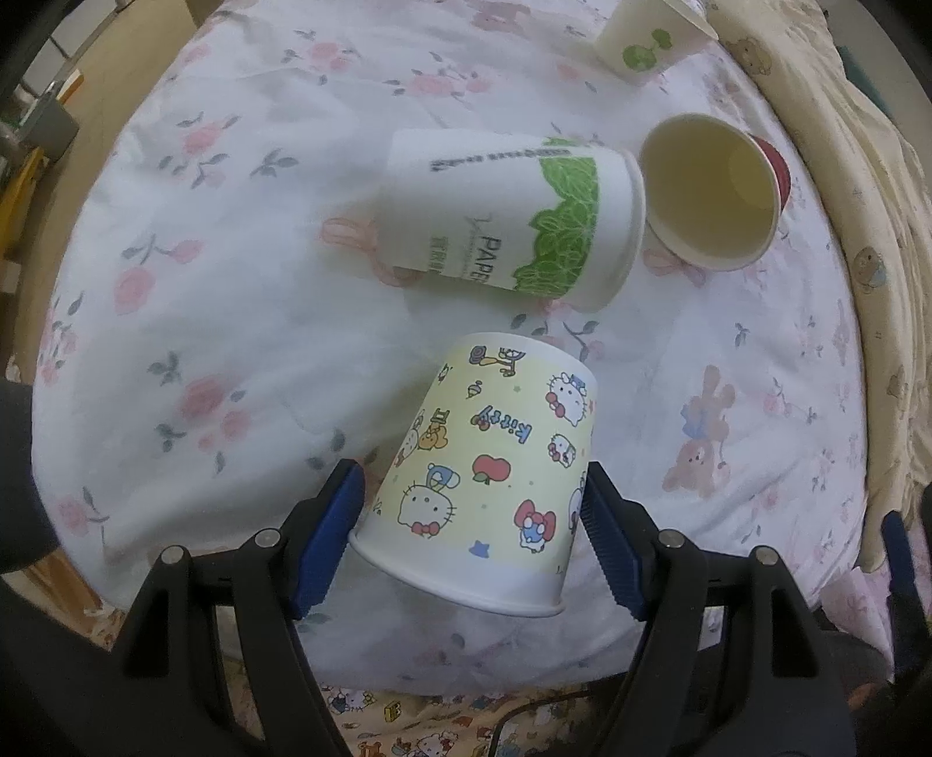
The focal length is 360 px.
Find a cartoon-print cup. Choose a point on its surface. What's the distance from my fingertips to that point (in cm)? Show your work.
Where the fingertips would meet: pixel (468, 467), depth ≈ 13.1 cm
Cartoon-print cup: pixel (473, 513), depth ≈ 7.8 cm
Forward = object depth − fingertip depth = 7.8 − 13.1 = -5.3 cm
Right of the fingertips ≈ 0.1 cm
Down from the fingertips ≈ -0.3 cm
Total distance = √(forward² + right² + down²) = √((-5.3)² + 0.1² + (-0.3)²) = 5.3 cm
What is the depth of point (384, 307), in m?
0.136
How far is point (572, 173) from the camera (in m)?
0.094
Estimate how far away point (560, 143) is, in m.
0.098
